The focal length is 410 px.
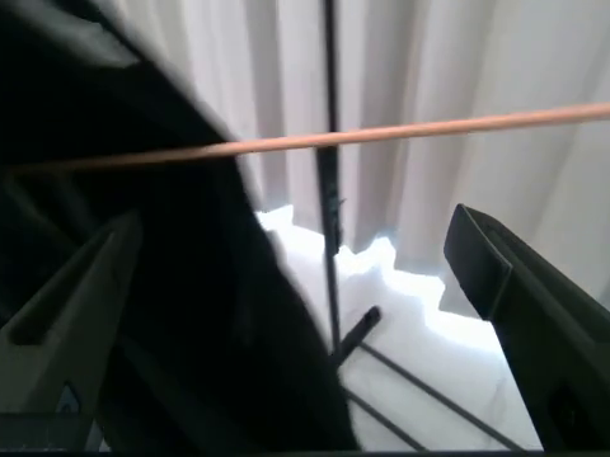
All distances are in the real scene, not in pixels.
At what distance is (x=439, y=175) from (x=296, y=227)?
1.910ft

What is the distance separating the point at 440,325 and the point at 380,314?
0.549 ft

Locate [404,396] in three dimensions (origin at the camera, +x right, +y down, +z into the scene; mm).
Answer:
(253, 435, 1088)

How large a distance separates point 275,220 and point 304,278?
293 millimetres

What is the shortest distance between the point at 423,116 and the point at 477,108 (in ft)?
0.454

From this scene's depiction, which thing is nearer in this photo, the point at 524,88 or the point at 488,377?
the point at 524,88

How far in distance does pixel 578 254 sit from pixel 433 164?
368 mm

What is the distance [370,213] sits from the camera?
1335mm

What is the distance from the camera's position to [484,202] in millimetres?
988

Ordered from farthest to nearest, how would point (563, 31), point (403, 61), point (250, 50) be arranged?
point (250, 50)
point (403, 61)
point (563, 31)

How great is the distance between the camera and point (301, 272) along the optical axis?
1.384 meters

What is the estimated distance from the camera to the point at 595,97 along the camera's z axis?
739mm

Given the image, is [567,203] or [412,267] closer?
[567,203]

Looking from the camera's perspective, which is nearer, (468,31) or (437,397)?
(468,31)

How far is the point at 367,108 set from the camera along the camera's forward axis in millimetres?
1102

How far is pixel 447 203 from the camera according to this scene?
1112mm

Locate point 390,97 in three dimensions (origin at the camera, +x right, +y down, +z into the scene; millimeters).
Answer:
(212, -334, 1064)

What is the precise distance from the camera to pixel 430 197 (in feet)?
3.734

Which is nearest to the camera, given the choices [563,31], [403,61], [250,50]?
[563,31]

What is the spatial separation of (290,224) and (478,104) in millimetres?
797

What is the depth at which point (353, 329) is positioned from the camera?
120.3cm

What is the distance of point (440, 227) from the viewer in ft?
3.827

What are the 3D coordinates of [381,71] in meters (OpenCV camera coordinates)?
(0.184, -0.386, 1.028)
